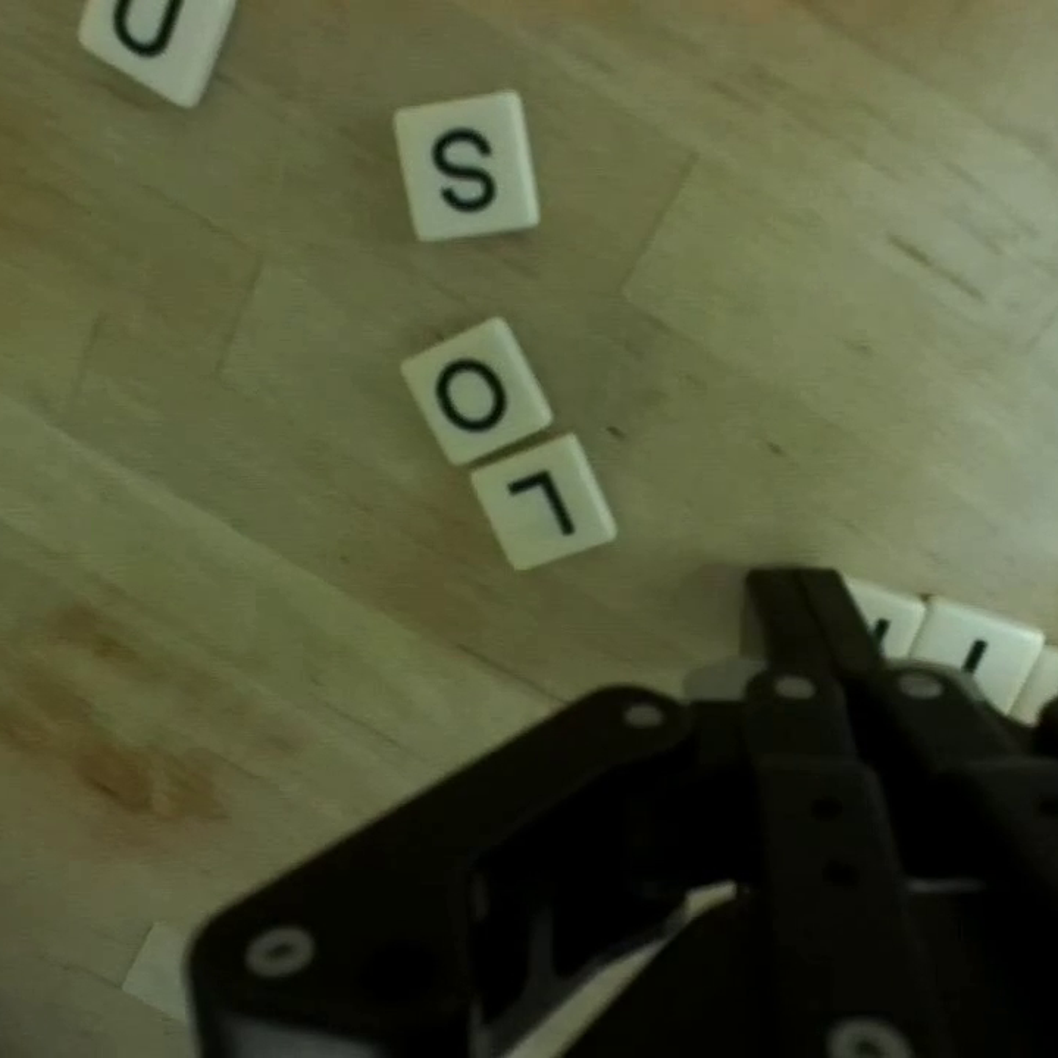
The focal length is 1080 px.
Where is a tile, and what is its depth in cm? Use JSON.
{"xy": [470, 379], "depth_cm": 16.8}
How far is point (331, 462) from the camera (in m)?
0.181
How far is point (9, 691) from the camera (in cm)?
21.0
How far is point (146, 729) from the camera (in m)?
0.209
